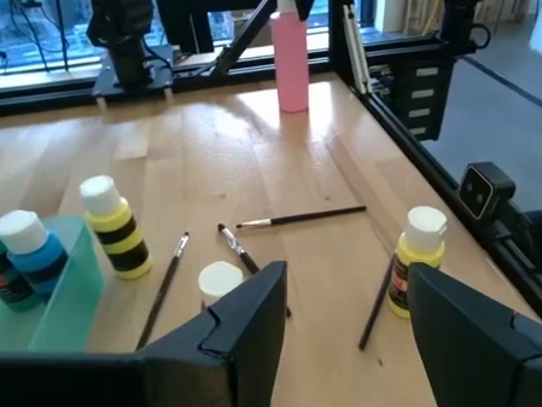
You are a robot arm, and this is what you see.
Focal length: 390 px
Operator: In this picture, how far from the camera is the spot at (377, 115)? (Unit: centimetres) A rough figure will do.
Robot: approx. 59 centimeters
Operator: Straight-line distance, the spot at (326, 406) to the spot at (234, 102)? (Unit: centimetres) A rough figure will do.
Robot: approx. 50 centimeters
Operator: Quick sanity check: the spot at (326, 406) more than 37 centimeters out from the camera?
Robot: no
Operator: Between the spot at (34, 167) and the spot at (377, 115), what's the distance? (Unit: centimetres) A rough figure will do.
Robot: approx. 48 centimeters
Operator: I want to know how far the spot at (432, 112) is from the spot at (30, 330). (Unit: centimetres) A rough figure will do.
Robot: approx. 76 centimeters
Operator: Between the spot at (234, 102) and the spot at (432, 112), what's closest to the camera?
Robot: the spot at (234, 102)
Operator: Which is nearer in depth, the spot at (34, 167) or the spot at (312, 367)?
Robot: the spot at (312, 367)
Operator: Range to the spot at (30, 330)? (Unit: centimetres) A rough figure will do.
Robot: approx. 34 centimeters
